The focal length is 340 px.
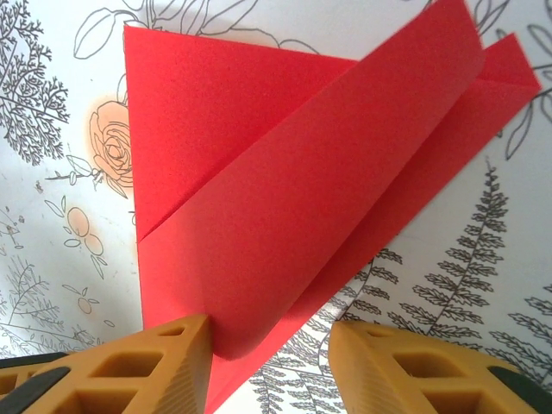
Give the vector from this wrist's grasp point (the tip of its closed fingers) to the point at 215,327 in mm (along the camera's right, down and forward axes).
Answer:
(-18, 0, 3)

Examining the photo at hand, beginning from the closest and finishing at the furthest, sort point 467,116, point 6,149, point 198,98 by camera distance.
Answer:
point 467,116
point 198,98
point 6,149

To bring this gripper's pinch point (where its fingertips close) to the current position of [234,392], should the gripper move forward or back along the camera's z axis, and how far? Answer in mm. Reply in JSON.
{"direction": "forward", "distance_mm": 17}

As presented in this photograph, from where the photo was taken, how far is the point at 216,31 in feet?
0.244

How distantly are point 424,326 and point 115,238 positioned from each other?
100 mm

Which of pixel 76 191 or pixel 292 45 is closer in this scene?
pixel 292 45

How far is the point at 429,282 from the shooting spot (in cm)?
7.3

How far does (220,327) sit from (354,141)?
0.209 feet

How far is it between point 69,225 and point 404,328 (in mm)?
120

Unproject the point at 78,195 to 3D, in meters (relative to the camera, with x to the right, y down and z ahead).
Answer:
(-0.069, -0.004, 0.118)

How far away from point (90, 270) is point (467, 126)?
134 mm

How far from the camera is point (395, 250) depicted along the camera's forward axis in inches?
2.92

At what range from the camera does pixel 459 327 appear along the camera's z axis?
2.90 inches

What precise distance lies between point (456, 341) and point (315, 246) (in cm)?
3.8

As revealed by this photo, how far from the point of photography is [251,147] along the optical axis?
7.7 centimetres

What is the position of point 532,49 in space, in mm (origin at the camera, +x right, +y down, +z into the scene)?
(40, -24, 53)

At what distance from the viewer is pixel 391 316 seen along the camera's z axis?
0.080 meters

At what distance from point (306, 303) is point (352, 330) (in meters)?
0.013

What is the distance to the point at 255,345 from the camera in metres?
0.095

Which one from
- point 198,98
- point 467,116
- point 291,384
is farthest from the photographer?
point 291,384

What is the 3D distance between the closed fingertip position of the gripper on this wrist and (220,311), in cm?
1.7

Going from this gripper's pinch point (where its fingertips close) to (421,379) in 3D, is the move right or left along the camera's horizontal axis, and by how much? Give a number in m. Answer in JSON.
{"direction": "right", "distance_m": 0.025}

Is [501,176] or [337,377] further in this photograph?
[337,377]

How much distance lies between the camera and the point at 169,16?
0.257ft

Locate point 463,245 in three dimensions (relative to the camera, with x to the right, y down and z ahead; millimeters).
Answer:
(37, 8, 67)

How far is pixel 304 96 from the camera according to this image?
0.229 feet

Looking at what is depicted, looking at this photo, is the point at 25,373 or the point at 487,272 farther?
the point at 25,373
